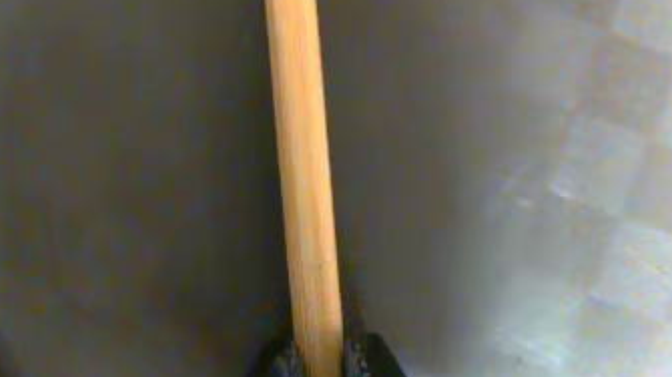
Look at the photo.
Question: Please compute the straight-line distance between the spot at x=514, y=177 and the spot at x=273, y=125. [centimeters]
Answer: 4 centimeters

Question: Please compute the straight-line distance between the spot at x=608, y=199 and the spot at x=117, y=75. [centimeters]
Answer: 7 centimeters

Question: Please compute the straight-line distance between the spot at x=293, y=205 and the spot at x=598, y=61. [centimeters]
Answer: 5 centimeters

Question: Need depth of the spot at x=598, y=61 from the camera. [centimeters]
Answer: 10 centimeters

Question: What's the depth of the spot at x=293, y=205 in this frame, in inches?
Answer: 4 inches

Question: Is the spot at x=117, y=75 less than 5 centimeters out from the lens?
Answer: No

